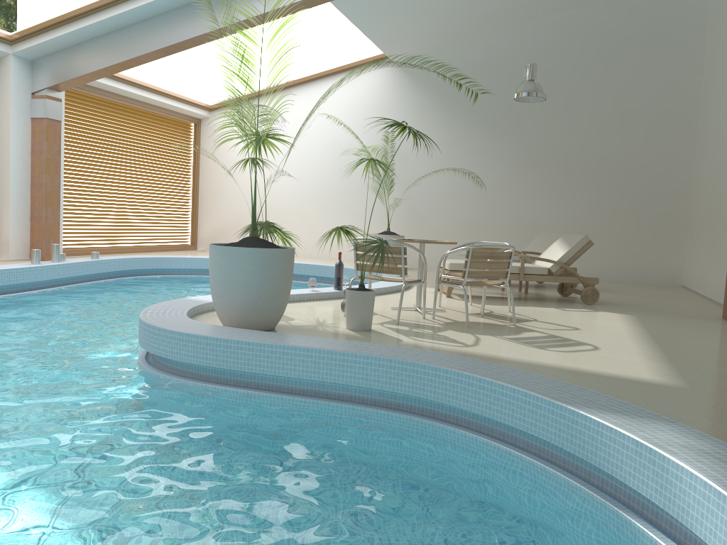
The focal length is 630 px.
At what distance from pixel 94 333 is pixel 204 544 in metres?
4.03

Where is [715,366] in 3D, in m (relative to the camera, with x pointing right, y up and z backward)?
(2.46, -0.66, -4.40)

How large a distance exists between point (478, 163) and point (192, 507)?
429 inches

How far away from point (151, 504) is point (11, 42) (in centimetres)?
901

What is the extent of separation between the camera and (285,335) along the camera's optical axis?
429 cm

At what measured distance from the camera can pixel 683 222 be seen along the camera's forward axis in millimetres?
11394

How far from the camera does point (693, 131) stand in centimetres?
1126

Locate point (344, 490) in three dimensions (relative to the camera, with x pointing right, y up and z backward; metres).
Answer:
(-0.08, -0.92, -2.66)

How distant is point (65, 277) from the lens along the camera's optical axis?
8.83m

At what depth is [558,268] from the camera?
7.79 metres

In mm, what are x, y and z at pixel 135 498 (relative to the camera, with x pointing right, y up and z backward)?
(-899, -894, -2489)

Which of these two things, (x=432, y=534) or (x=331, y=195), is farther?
(x=331, y=195)

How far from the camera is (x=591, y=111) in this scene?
11767 mm

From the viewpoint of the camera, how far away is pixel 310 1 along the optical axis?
823 centimetres

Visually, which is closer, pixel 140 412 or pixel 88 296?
pixel 140 412

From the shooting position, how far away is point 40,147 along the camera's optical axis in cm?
965

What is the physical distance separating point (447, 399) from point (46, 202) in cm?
835

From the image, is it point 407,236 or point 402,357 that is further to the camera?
point 407,236

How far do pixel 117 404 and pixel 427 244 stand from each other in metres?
9.74

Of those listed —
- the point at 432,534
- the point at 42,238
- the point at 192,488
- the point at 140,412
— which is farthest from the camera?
the point at 42,238

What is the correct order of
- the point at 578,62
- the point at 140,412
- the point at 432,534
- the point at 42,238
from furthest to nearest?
the point at 578,62
the point at 42,238
the point at 140,412
the point at 432,534

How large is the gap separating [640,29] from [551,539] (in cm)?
1143

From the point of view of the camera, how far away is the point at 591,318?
21.3ft
